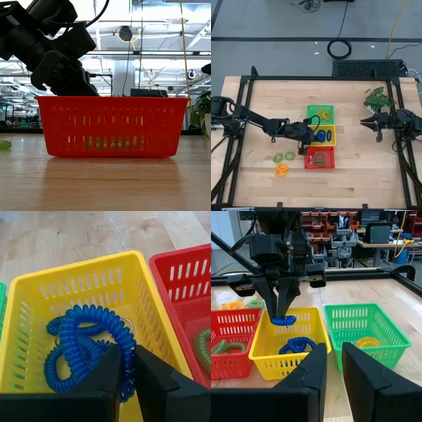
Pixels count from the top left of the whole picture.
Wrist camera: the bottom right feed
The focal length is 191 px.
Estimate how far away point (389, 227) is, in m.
2.107
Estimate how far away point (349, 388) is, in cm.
8.8
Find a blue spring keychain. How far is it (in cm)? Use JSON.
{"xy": [282, 320], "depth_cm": 31.3}
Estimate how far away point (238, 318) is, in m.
0.382
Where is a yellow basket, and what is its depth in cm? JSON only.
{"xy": [266, 364], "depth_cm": 25.6}
